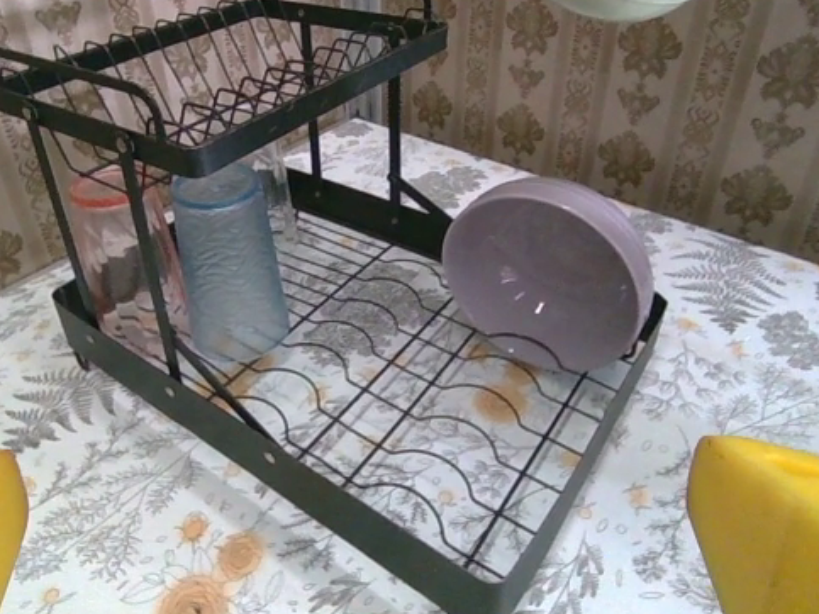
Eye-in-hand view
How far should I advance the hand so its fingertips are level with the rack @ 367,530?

18.8 centimeters

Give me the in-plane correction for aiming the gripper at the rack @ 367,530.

1.4 centimeters to the right, 23.6 centimeters down

